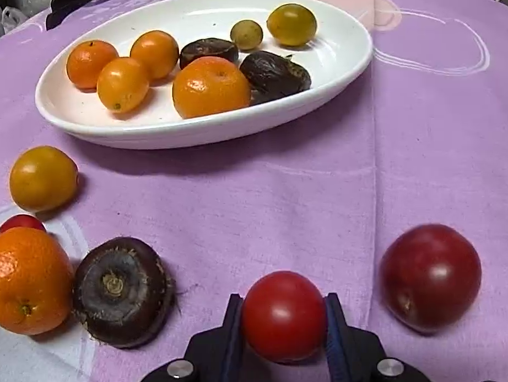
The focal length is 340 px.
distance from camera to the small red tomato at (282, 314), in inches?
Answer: 4.0 in
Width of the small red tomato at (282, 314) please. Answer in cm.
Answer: 2.7 cm
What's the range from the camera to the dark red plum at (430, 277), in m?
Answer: 0.103 m
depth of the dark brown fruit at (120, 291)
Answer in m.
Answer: 0.112 m
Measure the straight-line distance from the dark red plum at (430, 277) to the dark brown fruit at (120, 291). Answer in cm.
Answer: 10.8 cm
